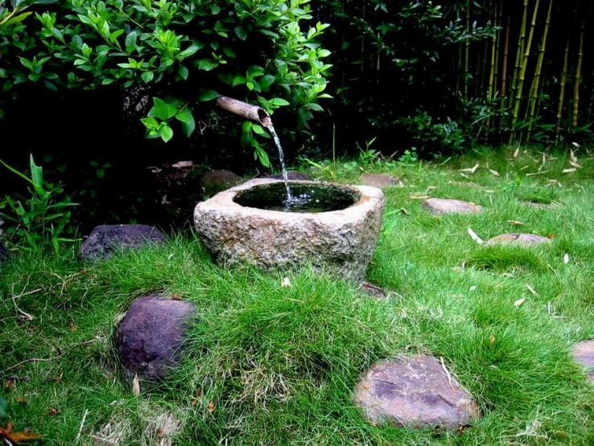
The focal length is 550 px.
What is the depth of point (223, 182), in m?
3.643
